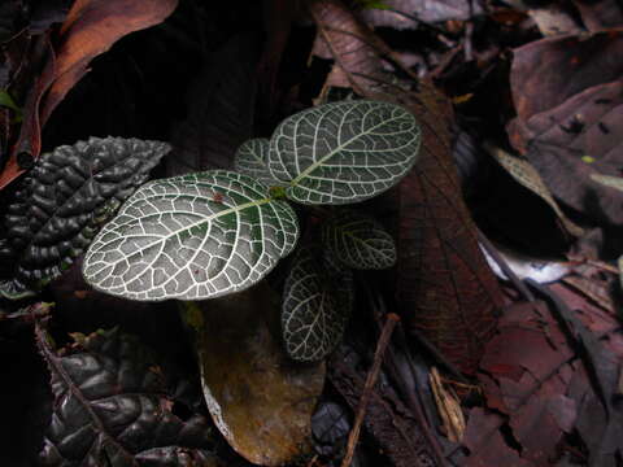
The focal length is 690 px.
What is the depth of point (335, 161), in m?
0.238
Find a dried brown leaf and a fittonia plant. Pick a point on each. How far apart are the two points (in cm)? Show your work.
Dried brown leaf: at (534, 184), depth ≈ 30.7 cm
Fittonia plant: at (262, 219), depth ≈ 21.8 cm
Difference in the image plane ≈ 11.6 cm
Depth difference = 30.7 − 21.8 = 8.9 cm
Total distance = √(difference in the image plane² + depth difference²) = √(11.6² + 8.9²) = 14.6 cm
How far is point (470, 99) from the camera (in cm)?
33.0
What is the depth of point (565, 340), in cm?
28.8
